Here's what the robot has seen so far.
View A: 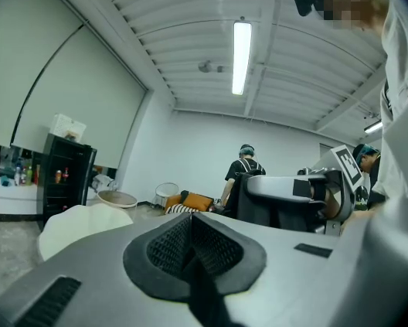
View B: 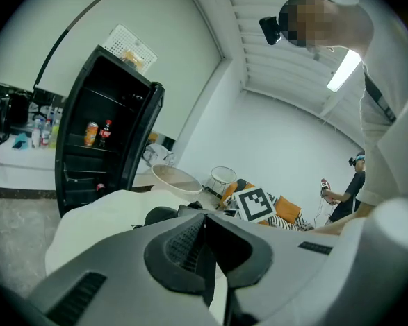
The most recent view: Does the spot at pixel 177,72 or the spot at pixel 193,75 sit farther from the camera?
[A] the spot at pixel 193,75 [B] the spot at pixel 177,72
A
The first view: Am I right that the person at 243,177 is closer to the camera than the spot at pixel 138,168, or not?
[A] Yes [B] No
A
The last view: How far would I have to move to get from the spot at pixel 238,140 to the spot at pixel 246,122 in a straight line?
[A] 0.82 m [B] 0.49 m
B
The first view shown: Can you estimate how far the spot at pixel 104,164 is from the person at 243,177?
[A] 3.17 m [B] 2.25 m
B
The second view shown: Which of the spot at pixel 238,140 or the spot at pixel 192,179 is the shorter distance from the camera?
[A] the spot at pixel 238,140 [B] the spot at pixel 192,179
B
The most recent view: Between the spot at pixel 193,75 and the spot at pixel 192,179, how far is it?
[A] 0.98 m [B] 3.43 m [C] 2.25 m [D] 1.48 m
D
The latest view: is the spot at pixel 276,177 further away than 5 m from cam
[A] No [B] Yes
A
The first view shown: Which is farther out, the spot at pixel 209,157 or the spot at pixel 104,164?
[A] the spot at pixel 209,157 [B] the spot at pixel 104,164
A
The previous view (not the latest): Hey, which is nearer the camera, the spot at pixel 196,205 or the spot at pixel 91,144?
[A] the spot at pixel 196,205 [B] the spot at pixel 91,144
B
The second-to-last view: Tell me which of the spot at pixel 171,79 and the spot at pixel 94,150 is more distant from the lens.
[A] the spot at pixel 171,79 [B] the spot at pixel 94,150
A
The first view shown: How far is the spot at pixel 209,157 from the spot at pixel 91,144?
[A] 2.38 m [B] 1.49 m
A
